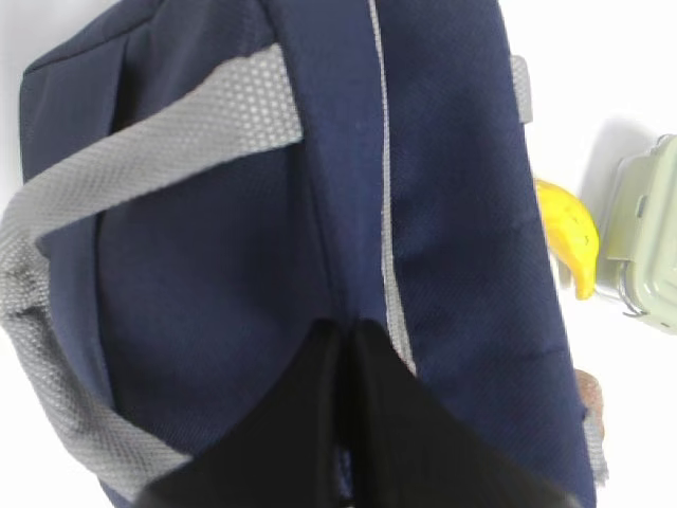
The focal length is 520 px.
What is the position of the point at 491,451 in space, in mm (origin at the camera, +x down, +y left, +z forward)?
(28, -20, 69)

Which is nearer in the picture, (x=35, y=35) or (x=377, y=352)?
(x=377, y=352)

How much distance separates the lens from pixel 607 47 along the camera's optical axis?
1.383 ft

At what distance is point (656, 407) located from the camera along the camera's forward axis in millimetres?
432

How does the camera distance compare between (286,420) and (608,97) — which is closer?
(286,420)

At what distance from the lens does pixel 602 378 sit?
1.360ft

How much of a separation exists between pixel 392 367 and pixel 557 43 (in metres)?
0.391

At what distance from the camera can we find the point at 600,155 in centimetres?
41.6

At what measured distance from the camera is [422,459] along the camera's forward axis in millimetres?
65

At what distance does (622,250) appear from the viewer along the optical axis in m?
0.362

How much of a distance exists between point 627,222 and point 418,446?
0.355 meters

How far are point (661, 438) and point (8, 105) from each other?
0.528m

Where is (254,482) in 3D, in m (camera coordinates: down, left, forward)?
(0.027, 0.009, 0.058)

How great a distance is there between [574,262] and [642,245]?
4.3 centimetres

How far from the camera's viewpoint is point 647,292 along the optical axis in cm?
35.1

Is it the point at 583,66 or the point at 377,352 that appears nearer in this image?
the point at 377,352

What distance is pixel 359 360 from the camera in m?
0.097

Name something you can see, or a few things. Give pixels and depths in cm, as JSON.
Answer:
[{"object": "navy cloth", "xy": [347, 329], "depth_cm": 11.2}]
